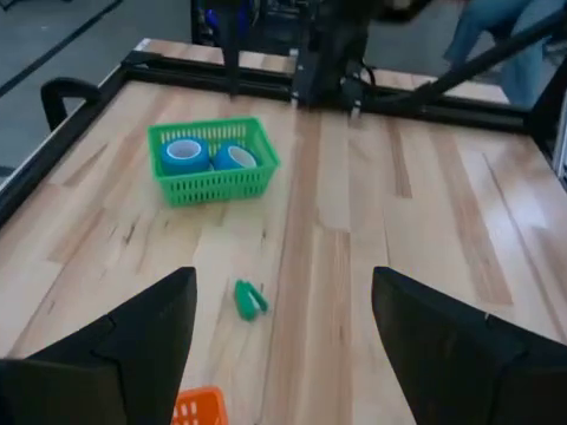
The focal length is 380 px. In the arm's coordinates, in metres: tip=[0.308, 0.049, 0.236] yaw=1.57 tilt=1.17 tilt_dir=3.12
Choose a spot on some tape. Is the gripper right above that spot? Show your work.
Tape: pixel (184, 155)
Spot straight below the gripper: below the picture
Error right in the picture ≈ -0.086 m
Error up in the picture ≈ 0.345 m
Picture right, in the arm's axes = (cos(yaw), sin(yaw)) = (cos(1.57), sin(1.57)) = (0.001, 1.000)
Picture up, in the arm's axes = (-sin(yaw), cos(yaw)) = (-1.000, 0.001)
Move = error right × picture right + error up × picture up = -0.086 × (0.001, 1.000) + 0.345 × (-1.000, 0.001) = (-0.345, -0.086) m
Target = tip + move = (0.308, 0.049) + (-0.345, -0.086) = (-0.037, -0.037) m
Length of the move = √((-0.345)² + (-0.086)²) = 0.356 m
Lined up (within 0.02 m)? 0.356 ≥ 0.02, so no
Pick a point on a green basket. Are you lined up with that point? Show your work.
Green basket: pixel (208, 187)
Spot straight below the gripper: below the picture
Error right in the picture ≈ -0.052 m
Error up in the picture ≈ 0.296 m
Picture right, in the arm's axes = (cos(yaw), sin(yaw)) = (cos(1.57), sin(1.57)) = (0.001, 1.000)
Picture up, in the arm's axes = (-sin(yaw), cos(yaw)) = (-1.000, 0.001)
Move = error right × picture right + error up × picture up = -0.052 × (0.001, 1.000) + 0.296 × (-1.000, 0.001) = (-0.296, -0.052) m
Target = tip + move = (0.308, 0.049) + (-0.296, -0.052) = (0.012, -0.003) m
Length of the move = √((-0.296)² + (-0.052)²) = 0.301 m
Lined up (within 0.02 m)? 0.301 ≥ 0.02, so no
